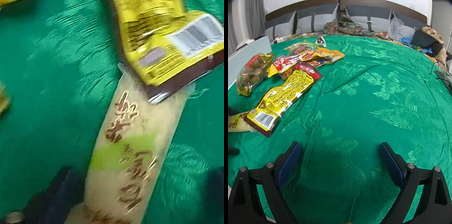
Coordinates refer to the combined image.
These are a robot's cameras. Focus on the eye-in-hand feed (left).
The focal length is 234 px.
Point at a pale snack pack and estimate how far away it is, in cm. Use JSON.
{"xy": [131, 163], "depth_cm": 11.0}
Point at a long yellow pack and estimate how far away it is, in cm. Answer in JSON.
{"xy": [146, 0], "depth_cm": 12.7}
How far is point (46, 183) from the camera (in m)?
0.12
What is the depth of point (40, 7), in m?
0.15
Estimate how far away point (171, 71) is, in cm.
11.5
